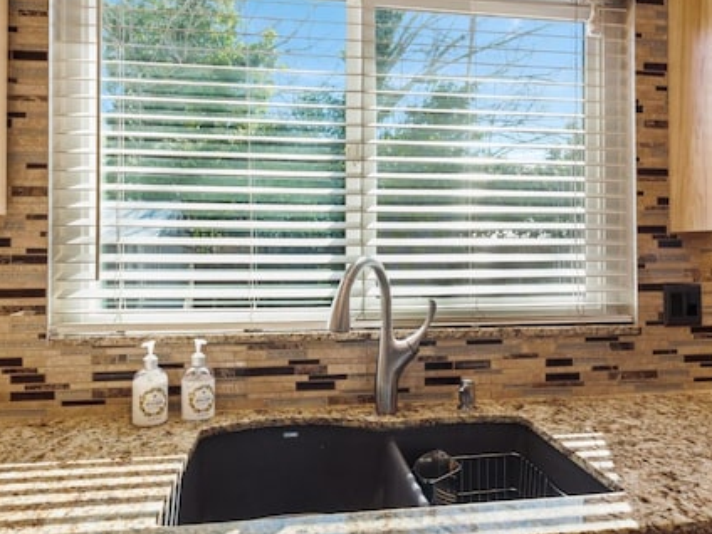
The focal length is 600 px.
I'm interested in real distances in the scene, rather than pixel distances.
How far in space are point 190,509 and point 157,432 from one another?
0.58ft

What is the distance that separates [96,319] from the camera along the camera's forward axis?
4.56 ft

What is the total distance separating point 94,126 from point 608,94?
1.30m

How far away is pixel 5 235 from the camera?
1.32 meters

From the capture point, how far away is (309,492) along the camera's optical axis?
133cm

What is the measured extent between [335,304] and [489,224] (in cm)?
52

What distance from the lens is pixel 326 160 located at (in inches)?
57.2

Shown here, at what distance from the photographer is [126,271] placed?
139 cm

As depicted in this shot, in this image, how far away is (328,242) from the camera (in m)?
1.45

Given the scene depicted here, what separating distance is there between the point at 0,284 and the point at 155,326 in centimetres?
33

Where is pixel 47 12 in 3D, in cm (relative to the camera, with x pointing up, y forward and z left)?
(57, 133, 69)

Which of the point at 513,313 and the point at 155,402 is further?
the point at 513,313

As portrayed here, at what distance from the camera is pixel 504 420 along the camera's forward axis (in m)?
1.35

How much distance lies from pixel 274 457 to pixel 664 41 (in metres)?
1.44

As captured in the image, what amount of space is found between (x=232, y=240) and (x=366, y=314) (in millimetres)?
372

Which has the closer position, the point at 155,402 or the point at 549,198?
the point at 155,402

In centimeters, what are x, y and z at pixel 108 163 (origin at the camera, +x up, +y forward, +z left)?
(24, 139, 57)

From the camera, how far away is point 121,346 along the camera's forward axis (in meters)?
1.35

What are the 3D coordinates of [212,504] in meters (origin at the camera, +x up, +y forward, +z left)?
(-0.50, 1.27, 0.30)

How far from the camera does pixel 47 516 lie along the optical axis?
873 millimetres
